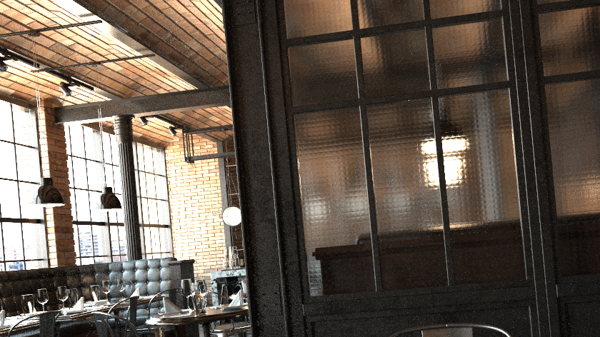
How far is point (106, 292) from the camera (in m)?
6.887
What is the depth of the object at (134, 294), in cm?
705.9
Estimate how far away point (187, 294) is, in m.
4.848
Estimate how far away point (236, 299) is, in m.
4.744
